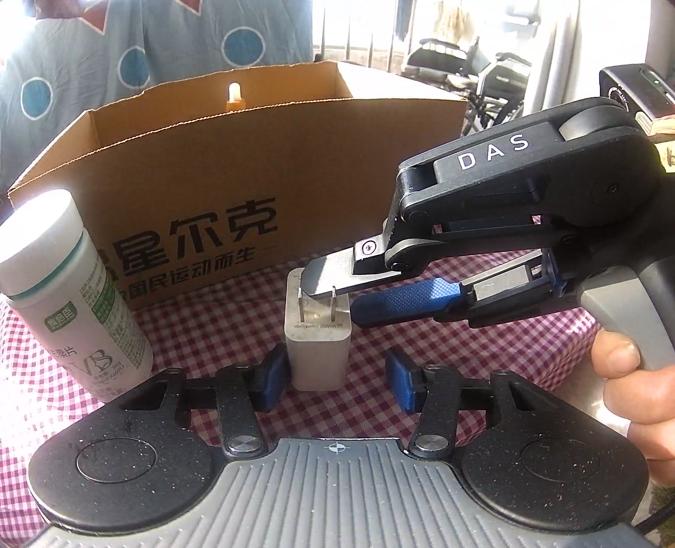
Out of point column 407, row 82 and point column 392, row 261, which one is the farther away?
Point column 407, row 82
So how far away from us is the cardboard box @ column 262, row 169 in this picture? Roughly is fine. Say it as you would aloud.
Sixteen centimetres
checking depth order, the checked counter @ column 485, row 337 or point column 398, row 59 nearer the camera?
The checked counter @ column 485, row 337
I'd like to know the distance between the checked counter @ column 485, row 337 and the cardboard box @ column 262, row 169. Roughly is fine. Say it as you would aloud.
Sixteen centimetres
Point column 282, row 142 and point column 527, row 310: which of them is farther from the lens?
Point column 282, row 142
